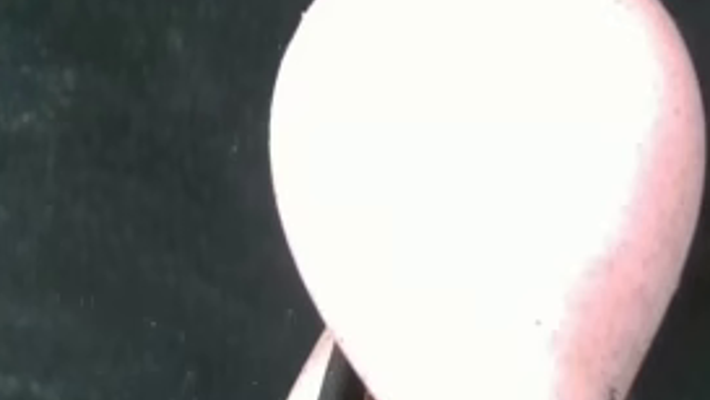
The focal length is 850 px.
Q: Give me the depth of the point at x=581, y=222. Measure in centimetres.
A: 8.3 centimetres
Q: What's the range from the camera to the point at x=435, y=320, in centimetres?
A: 8.1 centimetres
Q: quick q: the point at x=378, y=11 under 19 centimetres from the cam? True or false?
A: true
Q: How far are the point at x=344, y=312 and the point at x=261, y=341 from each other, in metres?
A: 0.057 metres
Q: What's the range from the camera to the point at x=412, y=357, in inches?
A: 3.2 inches
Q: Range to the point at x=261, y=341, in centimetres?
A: 14.3 centimetres
